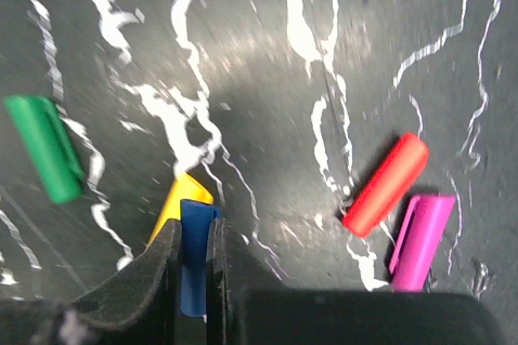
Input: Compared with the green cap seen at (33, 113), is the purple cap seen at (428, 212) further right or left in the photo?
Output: Right
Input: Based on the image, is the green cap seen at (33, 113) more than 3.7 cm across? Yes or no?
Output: No
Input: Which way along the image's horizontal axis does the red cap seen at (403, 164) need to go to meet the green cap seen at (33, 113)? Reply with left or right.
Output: Left
